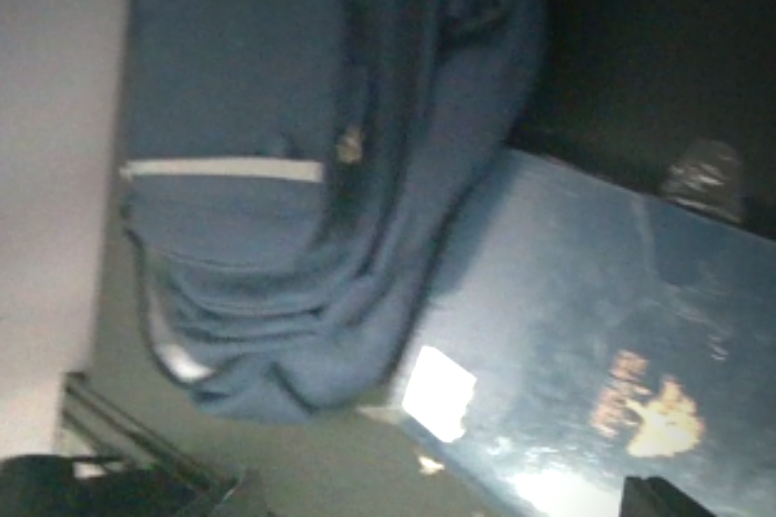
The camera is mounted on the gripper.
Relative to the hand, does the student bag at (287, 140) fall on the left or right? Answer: Left for the student bag at (287, 140).
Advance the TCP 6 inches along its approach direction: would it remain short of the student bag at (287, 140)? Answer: Yes
